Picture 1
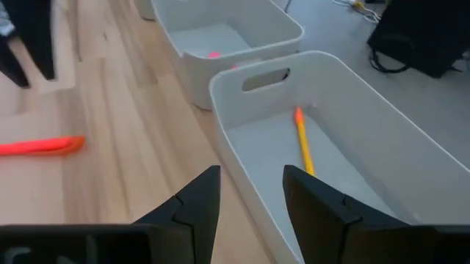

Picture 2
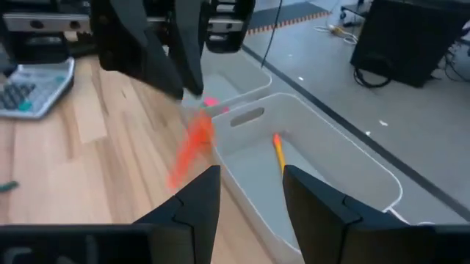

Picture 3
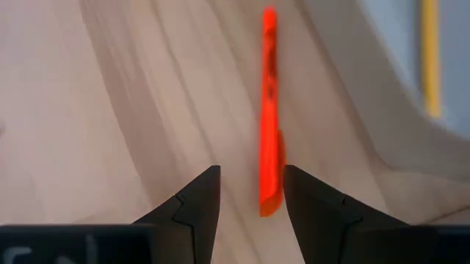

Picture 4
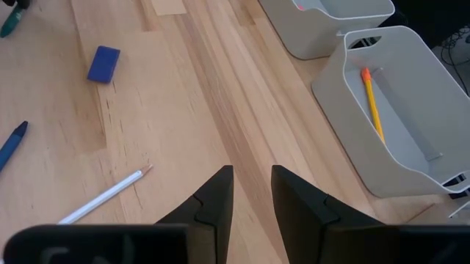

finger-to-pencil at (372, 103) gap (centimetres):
30.3
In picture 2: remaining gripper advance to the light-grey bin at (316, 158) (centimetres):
21.0
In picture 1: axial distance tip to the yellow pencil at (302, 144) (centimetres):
14.0
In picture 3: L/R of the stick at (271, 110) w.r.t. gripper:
right
